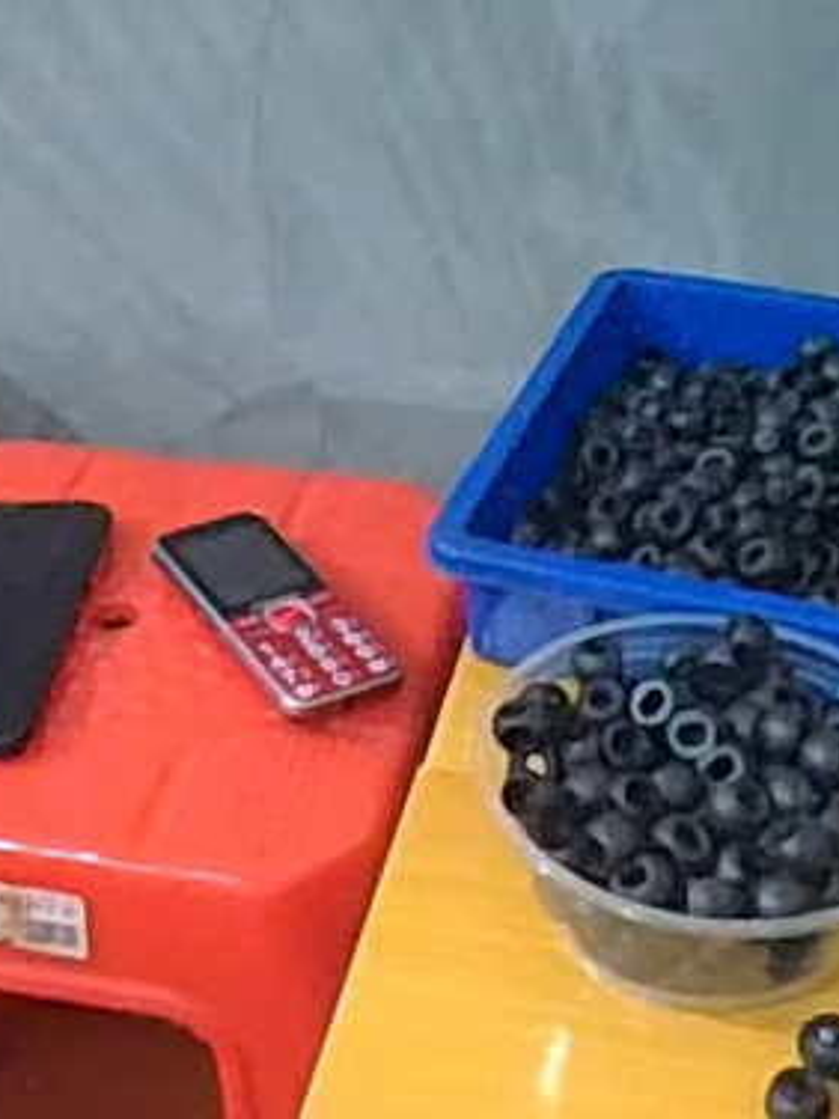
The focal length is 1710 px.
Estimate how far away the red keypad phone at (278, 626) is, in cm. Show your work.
Edge pixels: (198, 522), (354, 700)
Physical size parallel to the image plane ≈ 9.6 cm
Size in pixels = √((354 − 198)² + (700 − 522)²) = 237 px
Depth = focal length × physical size ÷ size in pixels = 1710 × 9.6 ÷ 237 = 69.3 cm
